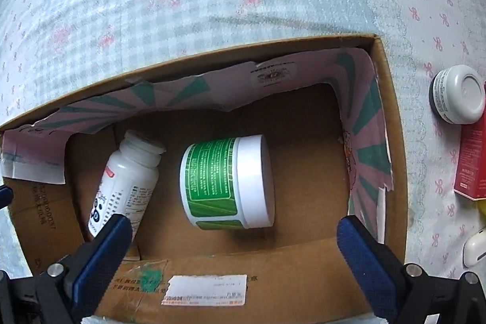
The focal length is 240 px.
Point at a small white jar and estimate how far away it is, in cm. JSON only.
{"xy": [226, 186], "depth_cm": 15.1}
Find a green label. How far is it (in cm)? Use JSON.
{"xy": [208, 162], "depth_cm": 15.6}
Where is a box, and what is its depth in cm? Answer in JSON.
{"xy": [301, 282], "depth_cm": 15.4}
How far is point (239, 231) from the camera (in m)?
0.218
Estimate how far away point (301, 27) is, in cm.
19.6
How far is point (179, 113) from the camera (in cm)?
21.7
